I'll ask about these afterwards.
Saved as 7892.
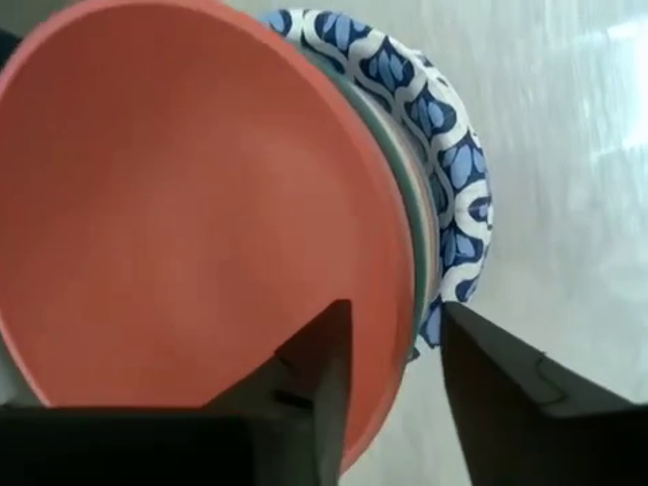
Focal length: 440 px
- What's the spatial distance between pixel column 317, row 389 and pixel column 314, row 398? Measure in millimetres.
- 3 mm
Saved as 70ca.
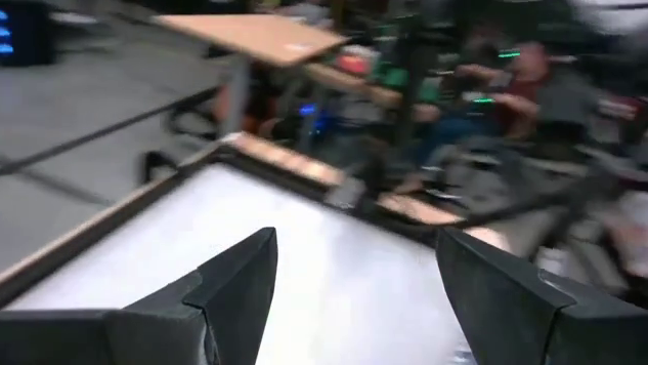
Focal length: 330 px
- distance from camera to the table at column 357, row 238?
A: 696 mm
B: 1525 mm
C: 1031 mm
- A
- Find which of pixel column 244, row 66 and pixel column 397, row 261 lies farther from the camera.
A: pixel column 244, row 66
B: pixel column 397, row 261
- A
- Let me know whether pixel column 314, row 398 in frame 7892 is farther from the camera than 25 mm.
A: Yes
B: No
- A
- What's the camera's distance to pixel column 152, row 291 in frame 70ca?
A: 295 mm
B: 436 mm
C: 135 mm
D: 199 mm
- B
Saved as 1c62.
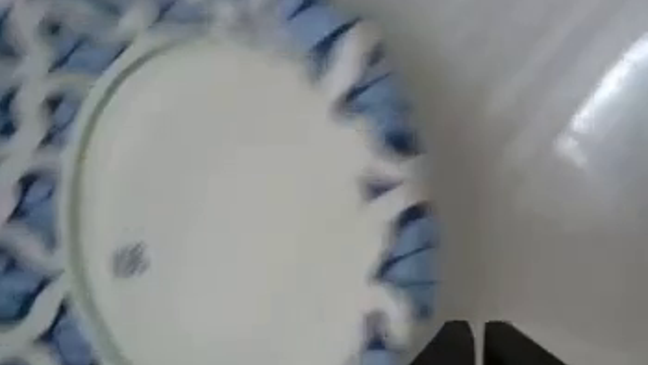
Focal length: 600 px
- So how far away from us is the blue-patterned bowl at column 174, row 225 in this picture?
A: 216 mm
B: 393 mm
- A
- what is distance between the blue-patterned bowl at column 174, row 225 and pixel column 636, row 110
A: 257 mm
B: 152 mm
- B
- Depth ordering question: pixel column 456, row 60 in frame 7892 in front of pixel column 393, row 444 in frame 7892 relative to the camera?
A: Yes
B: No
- A
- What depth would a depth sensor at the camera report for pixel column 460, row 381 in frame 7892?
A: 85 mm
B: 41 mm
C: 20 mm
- A
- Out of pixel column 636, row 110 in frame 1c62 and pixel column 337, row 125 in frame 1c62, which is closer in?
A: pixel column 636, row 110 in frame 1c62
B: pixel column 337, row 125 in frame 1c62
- A
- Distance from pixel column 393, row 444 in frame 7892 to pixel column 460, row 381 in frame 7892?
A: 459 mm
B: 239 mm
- B
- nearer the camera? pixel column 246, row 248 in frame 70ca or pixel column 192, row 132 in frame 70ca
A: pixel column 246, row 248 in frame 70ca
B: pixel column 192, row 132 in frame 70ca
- A
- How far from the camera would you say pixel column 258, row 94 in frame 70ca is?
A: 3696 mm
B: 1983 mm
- B
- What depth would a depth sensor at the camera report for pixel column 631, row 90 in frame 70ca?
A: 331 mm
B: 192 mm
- A
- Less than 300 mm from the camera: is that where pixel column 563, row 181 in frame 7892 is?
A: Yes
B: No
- A
